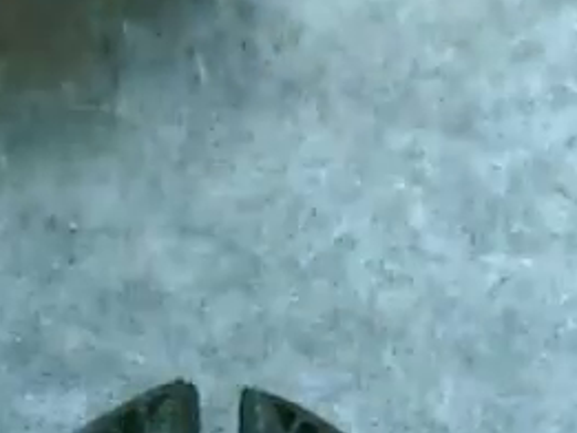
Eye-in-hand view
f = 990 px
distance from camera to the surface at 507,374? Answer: 136mm
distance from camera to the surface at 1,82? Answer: 145mm
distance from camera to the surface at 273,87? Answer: 144mm
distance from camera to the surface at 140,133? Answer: 143mm
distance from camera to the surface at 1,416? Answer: 137mm
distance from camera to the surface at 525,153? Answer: 141mm
